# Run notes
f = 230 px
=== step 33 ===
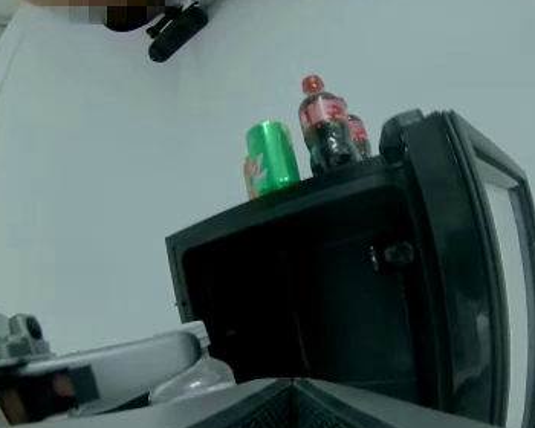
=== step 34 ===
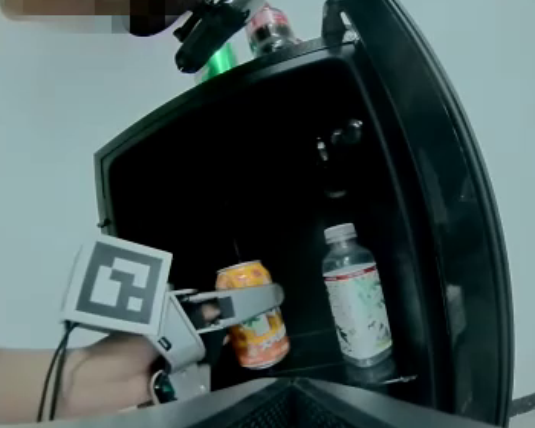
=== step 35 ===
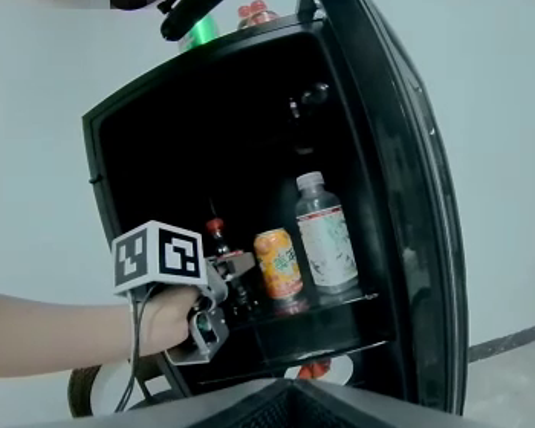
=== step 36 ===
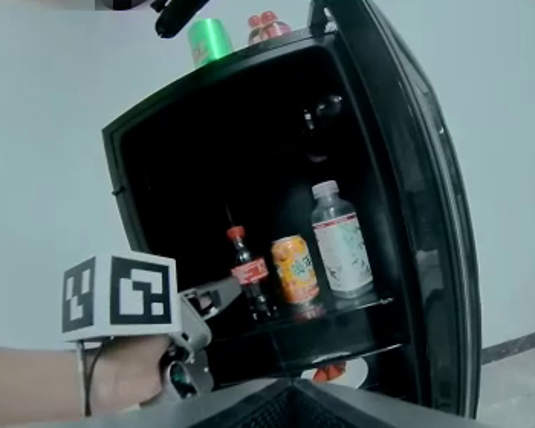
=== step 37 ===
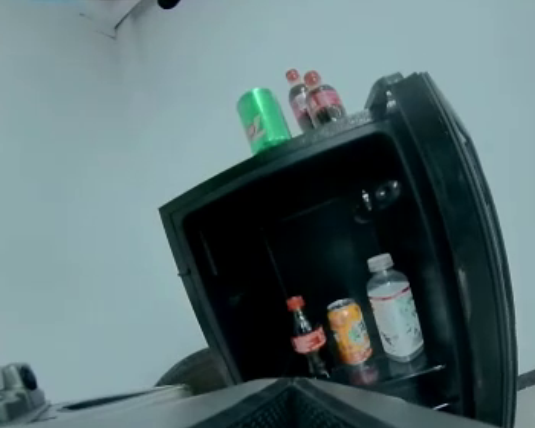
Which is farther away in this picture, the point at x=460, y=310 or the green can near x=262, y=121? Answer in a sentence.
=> The green can near x=262, y=121 is further away.
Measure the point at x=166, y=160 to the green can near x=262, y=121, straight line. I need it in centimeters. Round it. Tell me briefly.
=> roughly 91 centimeters
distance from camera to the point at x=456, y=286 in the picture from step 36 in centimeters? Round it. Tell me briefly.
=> 17 centimeters.
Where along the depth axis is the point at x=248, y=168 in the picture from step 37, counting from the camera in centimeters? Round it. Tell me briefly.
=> Roughly 31 centimeters from the viewpoint.
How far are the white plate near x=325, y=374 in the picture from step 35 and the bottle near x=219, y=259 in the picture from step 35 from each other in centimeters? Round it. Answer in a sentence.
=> They're about 33 centimeters apart.
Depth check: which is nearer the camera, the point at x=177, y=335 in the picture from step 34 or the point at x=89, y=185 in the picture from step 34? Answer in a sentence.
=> That's the point at x=177, y=335 in the picture from step 34.
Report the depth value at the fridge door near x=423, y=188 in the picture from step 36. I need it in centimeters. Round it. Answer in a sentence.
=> The camera is 19 centimeters from the fridge door near x=423, y=188 in the picture from step 36.
